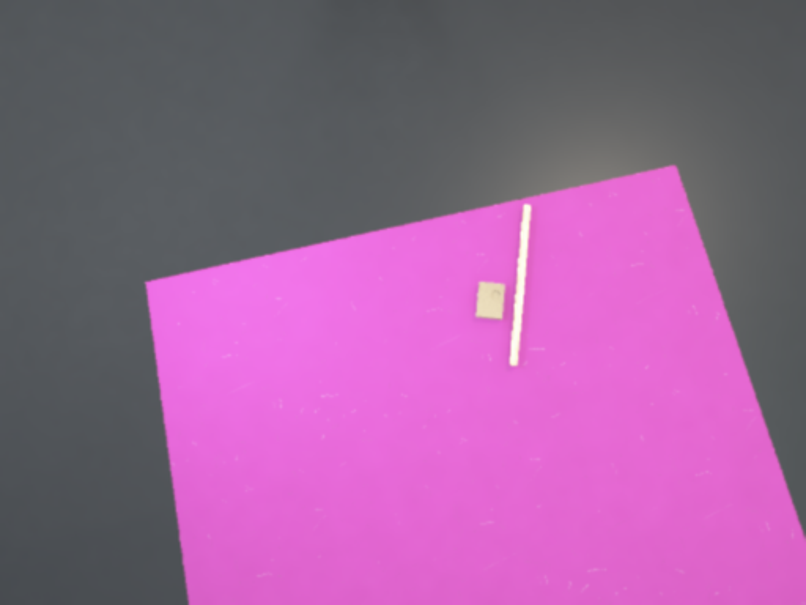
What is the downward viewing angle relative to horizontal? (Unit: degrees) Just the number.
76

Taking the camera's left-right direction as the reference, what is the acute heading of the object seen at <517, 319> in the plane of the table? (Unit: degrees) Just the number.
83

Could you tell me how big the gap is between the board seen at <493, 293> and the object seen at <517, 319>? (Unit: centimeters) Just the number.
2.1

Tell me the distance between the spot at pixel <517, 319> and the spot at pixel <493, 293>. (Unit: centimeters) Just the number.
6.0

